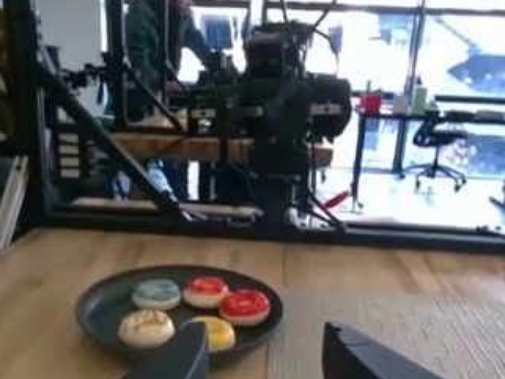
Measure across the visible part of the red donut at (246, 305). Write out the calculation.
Physical size: about 4.8 cm
Edges: (221, 308), (269, 308)
Size in the image = 269 - 221 = 48 px
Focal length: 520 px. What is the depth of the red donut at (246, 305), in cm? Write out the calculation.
Depth = focal length * physical size / size in the image = 520 * 4.8 / 48 = 52.0 cm
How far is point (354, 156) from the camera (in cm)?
456.5
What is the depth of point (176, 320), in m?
0.497
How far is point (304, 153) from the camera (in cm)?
72.5
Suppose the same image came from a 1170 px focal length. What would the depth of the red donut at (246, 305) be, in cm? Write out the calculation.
Depth = focal length * physical size / size in the image = 1170 * 4.8 / 48 = 117.0 cm
